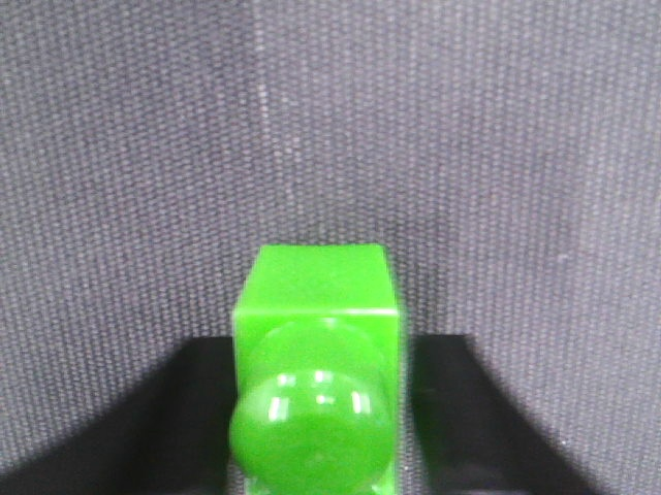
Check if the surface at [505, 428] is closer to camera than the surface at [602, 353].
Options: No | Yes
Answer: Yes
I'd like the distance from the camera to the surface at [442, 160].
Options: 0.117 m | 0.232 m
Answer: 0.117 m
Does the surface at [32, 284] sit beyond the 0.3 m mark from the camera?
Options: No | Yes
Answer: No
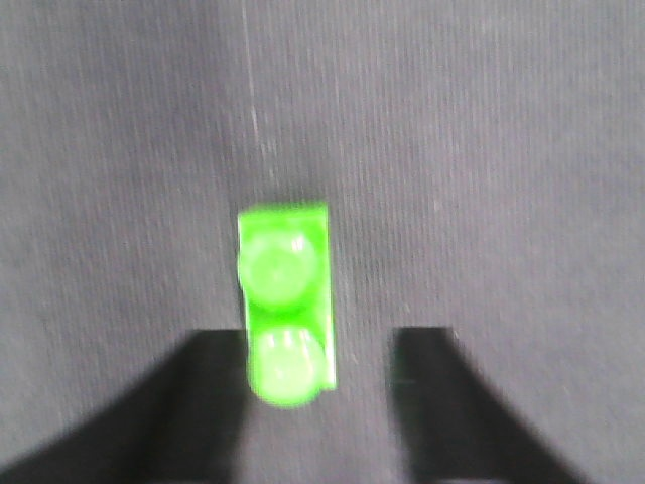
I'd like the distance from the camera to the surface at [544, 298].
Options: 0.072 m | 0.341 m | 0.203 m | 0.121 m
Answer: 0.203 m
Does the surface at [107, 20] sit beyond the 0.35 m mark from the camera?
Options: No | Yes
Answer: No
